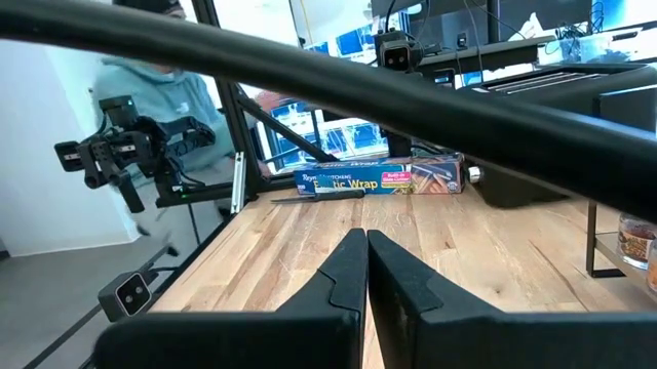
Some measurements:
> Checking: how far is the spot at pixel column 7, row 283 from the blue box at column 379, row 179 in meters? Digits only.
3.1
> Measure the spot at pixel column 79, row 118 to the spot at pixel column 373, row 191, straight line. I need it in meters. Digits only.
2.4
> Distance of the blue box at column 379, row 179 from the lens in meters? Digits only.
0.6
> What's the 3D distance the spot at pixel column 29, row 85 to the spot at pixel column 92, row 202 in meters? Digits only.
0.9
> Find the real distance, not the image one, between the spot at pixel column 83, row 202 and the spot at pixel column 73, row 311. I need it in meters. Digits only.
0.9
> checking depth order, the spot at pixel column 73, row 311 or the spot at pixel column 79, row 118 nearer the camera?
spot at pixel column 73, row 311
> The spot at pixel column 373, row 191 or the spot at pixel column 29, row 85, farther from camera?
spot at pixel column 29, row 85
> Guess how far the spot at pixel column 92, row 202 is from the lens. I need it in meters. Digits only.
2.5
